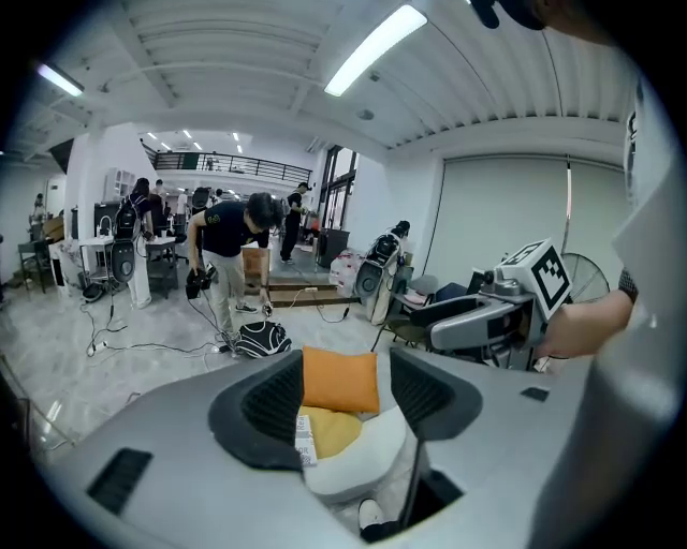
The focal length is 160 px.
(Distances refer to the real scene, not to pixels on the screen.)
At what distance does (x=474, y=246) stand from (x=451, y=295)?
0.797 meters

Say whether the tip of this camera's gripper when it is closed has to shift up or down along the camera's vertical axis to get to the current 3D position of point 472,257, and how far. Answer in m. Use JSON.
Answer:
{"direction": "up", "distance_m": 0.248}

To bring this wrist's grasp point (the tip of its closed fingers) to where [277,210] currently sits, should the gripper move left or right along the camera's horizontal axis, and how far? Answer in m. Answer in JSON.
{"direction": "left", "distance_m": 0.423}

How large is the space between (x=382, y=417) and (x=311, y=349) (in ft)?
1.990

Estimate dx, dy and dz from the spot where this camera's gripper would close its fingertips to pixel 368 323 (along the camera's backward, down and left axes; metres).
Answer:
(-2.021, 0.639, -0.313)

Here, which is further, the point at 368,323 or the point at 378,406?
the point at 368,323

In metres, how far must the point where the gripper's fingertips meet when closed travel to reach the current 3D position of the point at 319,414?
0.906

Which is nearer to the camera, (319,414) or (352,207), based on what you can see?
(319,414)

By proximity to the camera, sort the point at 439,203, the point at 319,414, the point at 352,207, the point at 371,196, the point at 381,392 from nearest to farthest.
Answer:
the point at 319,414
the point at 381,392
the point at 439,203
the point at 371,196
the point at 352,207

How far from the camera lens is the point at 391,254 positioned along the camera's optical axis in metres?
1.784

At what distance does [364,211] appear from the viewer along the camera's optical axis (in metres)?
3.544

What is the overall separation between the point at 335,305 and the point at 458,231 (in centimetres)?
210.5

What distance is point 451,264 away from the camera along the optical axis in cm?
207.6

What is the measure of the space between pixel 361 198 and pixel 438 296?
9.545 feet

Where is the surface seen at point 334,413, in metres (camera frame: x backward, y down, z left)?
(-0.696, 0.750, 0.057)

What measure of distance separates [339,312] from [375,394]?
4.973ft

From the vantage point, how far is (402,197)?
2.576 metres

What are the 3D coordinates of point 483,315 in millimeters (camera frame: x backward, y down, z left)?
(-118, 40, -126)

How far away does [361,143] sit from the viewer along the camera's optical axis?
237.7 cm

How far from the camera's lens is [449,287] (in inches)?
67.24

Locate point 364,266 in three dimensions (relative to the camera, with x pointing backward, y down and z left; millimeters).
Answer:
(-1984, -78, -238)

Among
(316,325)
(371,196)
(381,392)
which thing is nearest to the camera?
(381,392)

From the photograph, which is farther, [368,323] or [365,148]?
[365,148]

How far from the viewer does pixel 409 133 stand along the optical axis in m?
1.936

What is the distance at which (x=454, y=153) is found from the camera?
5.591ft

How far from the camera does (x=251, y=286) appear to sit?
87.09 inches

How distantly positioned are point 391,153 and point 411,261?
212.0cm
